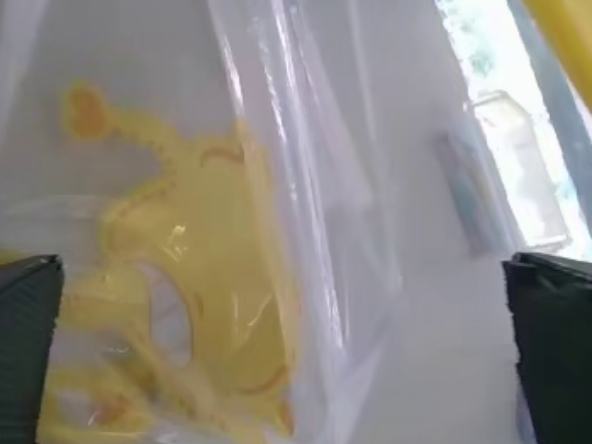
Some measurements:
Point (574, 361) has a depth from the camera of 8.6 cm.
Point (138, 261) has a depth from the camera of 13.4 cm.
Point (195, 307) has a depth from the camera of 14.6 cm.
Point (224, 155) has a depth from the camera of 17.2 cm.
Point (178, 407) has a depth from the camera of 13.1 cm.
